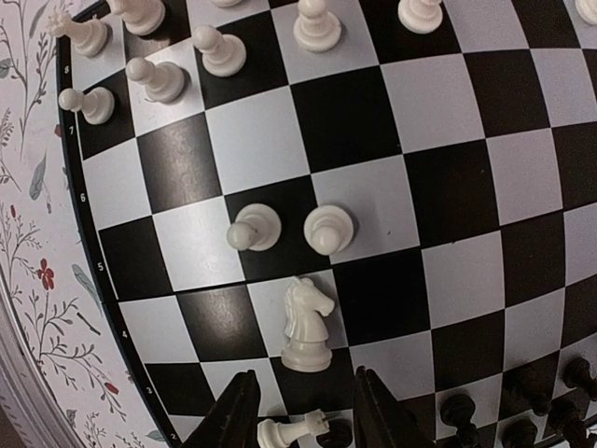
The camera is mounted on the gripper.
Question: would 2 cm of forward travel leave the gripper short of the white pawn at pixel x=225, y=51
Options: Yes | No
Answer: Yes

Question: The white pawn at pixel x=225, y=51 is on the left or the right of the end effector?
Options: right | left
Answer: left

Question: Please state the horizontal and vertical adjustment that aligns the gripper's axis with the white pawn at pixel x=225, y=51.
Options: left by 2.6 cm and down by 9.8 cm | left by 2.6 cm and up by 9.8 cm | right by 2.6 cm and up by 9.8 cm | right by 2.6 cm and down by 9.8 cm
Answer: left by 2.6 cm and up by 9.8 cm

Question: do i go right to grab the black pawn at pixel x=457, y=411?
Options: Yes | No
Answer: Yes

